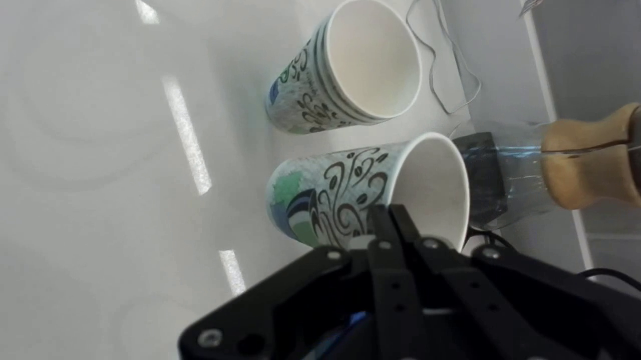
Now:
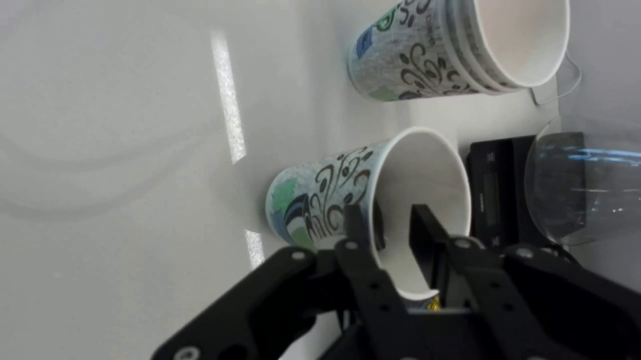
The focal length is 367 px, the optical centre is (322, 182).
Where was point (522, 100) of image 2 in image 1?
[432, 112]
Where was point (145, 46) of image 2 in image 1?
[85, 125]
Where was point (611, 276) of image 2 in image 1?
[541, 251]
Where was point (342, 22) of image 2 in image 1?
[256, 75]
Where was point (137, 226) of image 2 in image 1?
[97, 274]
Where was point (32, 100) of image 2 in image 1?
out of view
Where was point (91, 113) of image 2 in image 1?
[45, 187]
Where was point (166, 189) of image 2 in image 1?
[118, 239]
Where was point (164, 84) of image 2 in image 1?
[105, 153]
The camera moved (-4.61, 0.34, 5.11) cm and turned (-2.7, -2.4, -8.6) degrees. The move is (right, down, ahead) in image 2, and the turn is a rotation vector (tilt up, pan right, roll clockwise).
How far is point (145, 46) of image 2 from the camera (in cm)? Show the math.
Match in image 1: (85, 125)
Lens distortion: small
Corrected for the turn = (85, 125) rotated by (2.7, 2.4, 8.6) degrees = (116, 76)
Parallax in y = 76 − 46 = 30 px
Pixels from centre = 76 − 182 = -106 px
Depth = (focal length × move down − pixels from centre × move ahead) ÷ parallax = (367 × 0.34 − (-106) × 5.11) ÷ 30 = (124.78 − (-541.66)) ÷ 30 = 666.44 ÷ 30 = 22.2 cm
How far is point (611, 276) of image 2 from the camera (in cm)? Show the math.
Match in image 1: (541, 251)
Lens distortion: small
Corrected for the turn = (541, 251) rotated by (2.7, 2.4, 8.6) degrees = (548, 268)
Parallax in x = 548 − 611 = -63 px
Pixels from centre = 548 − 322 = 226 px
Depth = (focal length × move right − pixels from centre × move ahead) ÷ parallax = (367 × (-4.61) − 226 × 5.11) ÷ (-63) = (-1691.87 − 1154.86) ÷ (-63) = -2846.73 ÷ (-63) = 45.2 cm
